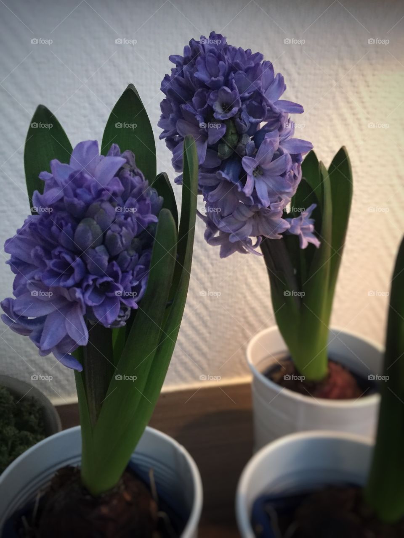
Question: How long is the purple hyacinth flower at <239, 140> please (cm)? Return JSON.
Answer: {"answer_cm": 15.2}

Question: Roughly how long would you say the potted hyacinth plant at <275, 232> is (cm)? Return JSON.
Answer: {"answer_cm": 29.6}

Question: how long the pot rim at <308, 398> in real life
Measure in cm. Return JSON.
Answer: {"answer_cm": 9.7}

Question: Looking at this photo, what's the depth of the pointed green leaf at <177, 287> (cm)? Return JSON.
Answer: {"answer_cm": 34.3}

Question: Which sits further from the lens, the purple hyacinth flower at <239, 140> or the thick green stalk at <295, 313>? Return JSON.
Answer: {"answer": "thick green stalk"}

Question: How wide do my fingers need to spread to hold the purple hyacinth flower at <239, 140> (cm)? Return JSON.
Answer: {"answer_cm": 9.4}

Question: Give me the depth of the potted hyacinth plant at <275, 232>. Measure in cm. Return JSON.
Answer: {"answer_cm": 39.7}

